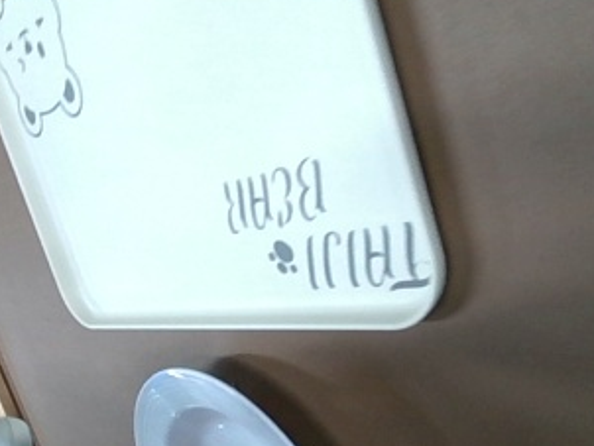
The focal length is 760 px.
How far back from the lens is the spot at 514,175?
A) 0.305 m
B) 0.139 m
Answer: A
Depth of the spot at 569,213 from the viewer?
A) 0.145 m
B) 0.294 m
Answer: B
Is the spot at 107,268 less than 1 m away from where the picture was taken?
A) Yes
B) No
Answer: A
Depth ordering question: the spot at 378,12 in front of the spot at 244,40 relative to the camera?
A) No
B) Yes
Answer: B
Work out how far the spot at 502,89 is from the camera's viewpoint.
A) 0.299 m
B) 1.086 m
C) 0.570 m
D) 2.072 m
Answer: A
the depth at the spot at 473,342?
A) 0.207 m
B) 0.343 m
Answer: B
